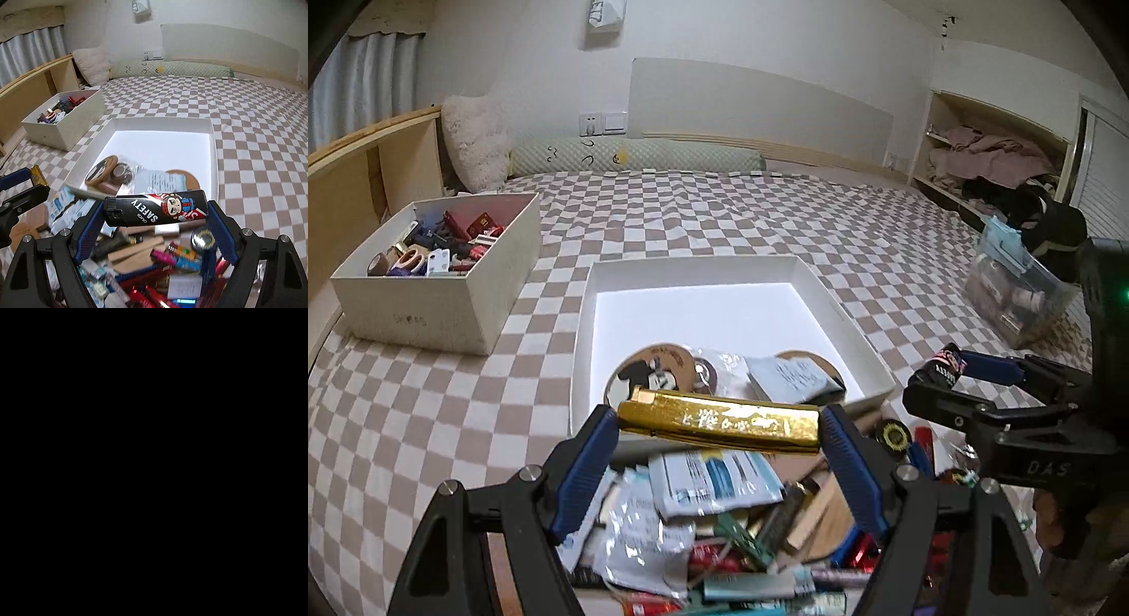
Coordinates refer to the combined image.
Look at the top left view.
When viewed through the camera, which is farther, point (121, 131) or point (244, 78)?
point (244, 78)

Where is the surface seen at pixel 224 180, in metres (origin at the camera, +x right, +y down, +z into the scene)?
(0.152, 0.056, 0.290)

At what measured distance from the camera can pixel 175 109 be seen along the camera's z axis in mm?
532

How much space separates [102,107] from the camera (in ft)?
1.882

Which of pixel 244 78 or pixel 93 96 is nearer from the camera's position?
pixel 93 96

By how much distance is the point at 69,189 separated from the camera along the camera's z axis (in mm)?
284

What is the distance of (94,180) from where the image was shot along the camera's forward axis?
0.281m

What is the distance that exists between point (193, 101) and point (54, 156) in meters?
0.580

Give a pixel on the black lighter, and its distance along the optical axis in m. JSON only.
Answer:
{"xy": [156, 211], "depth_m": 0.100}

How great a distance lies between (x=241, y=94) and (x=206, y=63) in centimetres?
44.7

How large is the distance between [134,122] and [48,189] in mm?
362

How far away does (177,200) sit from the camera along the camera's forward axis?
105mm

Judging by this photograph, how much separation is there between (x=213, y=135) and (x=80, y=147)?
1.338 feet

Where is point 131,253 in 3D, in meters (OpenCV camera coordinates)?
(-0.036, 0.155, 0.192)

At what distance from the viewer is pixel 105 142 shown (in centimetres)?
43.6

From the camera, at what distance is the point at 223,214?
0.086m

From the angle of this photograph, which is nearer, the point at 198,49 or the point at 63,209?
the point at 63,209

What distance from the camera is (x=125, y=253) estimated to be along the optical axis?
0.626ft
